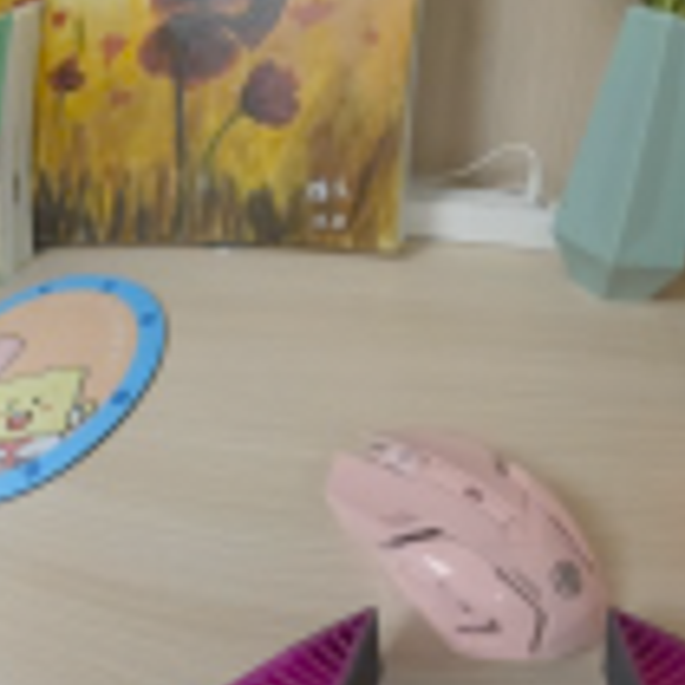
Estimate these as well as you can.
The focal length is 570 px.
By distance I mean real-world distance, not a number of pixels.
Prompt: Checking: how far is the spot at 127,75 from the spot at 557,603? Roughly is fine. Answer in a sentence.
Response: It's about 44 cm.

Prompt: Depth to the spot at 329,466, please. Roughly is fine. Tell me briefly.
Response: 26 cm.

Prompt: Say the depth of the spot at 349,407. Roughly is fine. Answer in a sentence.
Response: I'd say 29 cm.

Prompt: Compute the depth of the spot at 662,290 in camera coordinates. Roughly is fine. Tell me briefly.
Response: Close to 37 cm.

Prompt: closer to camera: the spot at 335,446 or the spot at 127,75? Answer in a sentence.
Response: The spot at 335,446 is closest.

